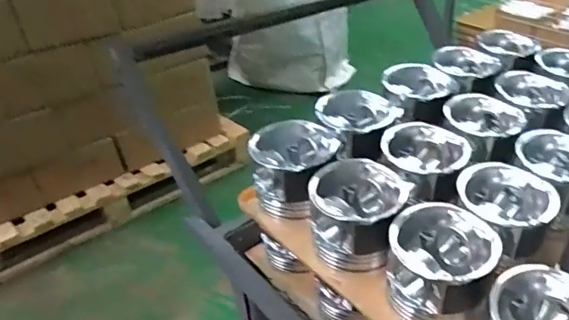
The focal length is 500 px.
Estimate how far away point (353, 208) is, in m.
0.566
